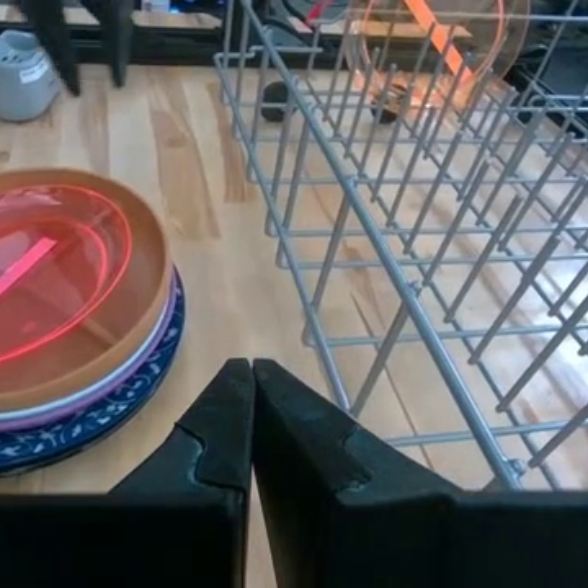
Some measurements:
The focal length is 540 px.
Q: If this photo were rotated 180 degrees, which side would the brown divided plate at pixel 8,285 be on, left or right? Return JSON.
A: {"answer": "right"}
Q: One statement says the brown divided plate at pixel 8,285 is right of the image centre; another says it is left. Which should be accepted, the second or the first? Return JSON.
A: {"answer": "the second"}
